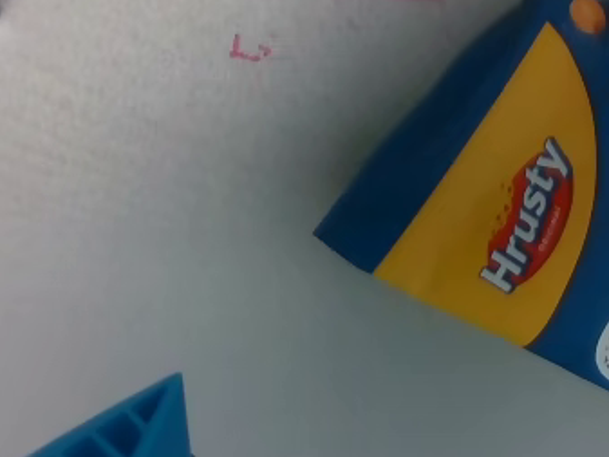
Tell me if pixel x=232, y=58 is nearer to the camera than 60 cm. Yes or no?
Yes

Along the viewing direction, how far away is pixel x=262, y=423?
37.9 cm

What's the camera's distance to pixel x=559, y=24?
29.7 cm

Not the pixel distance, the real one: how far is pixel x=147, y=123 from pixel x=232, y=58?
3.4 cm

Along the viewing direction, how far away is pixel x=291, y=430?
37.9 cm

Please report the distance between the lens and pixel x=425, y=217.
31.2 cm

